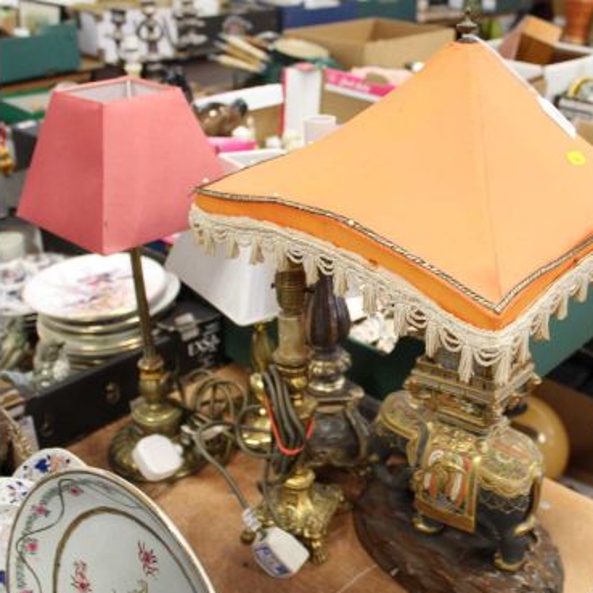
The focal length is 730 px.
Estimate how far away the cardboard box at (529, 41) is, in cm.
264.6
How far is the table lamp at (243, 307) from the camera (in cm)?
107.2
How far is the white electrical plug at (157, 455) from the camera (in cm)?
111.1
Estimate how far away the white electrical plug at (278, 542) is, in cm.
97.3
